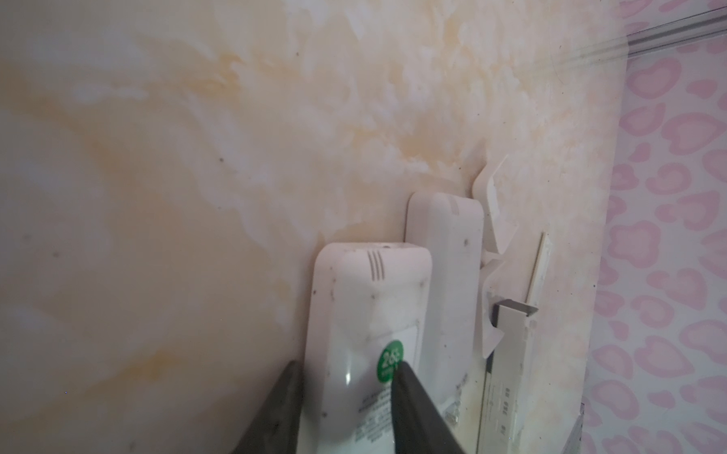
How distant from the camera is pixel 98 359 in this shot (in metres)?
0.059

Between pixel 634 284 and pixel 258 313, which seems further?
pixel 634 284

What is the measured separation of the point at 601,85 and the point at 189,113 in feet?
1.827

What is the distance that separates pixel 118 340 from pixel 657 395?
2.856ft

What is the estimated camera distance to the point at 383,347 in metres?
0.099

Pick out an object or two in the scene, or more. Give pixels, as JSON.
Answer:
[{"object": "green sticker", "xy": [388, 362]}]

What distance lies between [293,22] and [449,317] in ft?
0.428

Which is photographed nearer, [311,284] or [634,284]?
[311,284]

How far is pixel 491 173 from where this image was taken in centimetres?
16.7

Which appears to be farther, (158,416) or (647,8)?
(647,8)

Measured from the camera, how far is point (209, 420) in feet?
0.257

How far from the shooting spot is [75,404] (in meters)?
0.057

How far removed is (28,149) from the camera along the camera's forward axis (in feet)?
0.159

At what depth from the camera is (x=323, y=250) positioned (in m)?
0.095

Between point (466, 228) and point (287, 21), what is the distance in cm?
11.2

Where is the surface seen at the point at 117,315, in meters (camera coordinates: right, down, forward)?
(-0.058, 0.020, 0.061)

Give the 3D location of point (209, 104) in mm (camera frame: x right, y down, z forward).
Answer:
(-41, -30, 69)

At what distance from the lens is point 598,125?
43.3 cm
